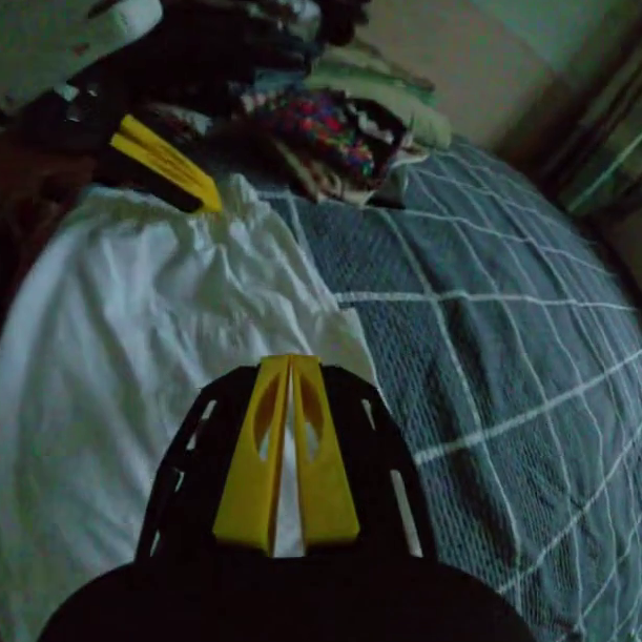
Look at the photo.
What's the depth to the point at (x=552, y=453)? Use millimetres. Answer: ~404 mm
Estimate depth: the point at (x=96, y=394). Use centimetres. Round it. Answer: ~23 cm
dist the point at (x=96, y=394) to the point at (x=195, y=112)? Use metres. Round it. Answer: ~0.58 m
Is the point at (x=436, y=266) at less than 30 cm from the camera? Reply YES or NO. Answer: NO
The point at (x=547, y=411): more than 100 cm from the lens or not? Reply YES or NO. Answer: NO
